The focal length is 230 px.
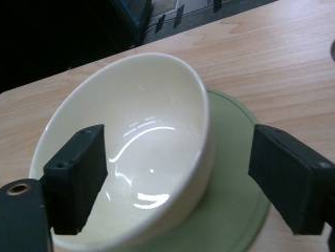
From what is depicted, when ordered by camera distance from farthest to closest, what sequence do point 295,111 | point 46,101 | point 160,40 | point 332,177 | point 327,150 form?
point 46,101 → point 160,40 → point 295,111 → point 327,150 → point 332,177

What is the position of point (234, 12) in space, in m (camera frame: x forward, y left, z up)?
(1.255, -0.364, 0.624)

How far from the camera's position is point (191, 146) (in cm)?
17.3

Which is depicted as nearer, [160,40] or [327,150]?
[327,150]

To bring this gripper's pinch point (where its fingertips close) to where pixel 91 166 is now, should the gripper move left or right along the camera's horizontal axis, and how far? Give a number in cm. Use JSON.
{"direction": "left", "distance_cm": 3.4}

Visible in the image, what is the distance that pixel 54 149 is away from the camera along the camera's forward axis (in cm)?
15.3

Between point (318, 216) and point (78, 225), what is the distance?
7.6 centimetres

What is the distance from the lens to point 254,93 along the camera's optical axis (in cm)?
17.8

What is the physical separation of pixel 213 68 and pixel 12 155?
27.7cm

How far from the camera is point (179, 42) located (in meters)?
0.253

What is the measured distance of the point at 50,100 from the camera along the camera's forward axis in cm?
32.1

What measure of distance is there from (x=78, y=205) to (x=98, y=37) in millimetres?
1304

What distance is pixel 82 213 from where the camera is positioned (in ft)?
0.254

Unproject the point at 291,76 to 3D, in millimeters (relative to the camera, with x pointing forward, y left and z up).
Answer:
(172, -92, 37)

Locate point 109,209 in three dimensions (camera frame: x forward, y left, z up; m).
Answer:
(0.169, 0.044, -0.063)

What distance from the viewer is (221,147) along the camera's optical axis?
162 millimetres

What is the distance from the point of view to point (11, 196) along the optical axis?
2.39 inches

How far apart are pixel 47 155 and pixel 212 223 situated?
114 mm

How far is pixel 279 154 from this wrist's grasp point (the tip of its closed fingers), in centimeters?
4.7

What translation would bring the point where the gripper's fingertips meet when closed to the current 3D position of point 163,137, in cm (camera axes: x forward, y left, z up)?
(7.6, 0.8, -0.1)

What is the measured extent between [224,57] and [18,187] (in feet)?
0.632

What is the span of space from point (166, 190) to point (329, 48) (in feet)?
0.516

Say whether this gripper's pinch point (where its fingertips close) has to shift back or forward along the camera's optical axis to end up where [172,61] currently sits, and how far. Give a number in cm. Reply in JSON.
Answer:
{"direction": "forward", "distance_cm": 2.7}

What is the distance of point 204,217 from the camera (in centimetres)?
14.3

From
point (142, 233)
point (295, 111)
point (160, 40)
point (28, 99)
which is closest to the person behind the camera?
point (142, 233)

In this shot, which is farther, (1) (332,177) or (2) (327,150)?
(2) (327,150)

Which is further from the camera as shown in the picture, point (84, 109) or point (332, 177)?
point (84, 109)
